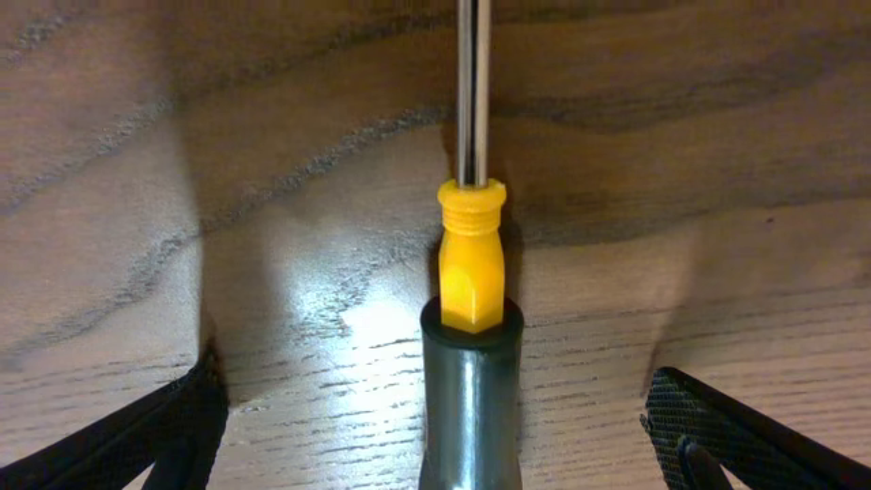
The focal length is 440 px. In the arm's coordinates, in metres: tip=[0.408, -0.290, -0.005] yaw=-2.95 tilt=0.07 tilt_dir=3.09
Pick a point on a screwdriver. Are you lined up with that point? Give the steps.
Screwdriver: at (468, 272)
Going straight down, the gripper lands at: (430, 405)
Gap right in the image ≈ 0.005 m
Gap up in the image ≈ 0.038 m
Image right, in the arm's axes = (cos(yaw), sin(yaw)) = (cos(-2.95), sin(-2.95)) = (-0.982, -0.190)
Image up, in the arm's axes = (-sin(yaw), cos(yaw)) = (0.190, -0.982)
Move = gap right × image right + gap up × image up = 0.005 × (-0.982, -0.190) + 0.038 × (0.190, -0.982) = (0.002, -0.038) m
New position = tip + move = (0.408, -0.290) + (0.002, -0.038) = (0.410, -0.328) m
Length of the move = √(0.002² + (-0.038)²) = 0.038 m
Lined up (within 0.02 m)? 0.038 ≥ 0.02, so no
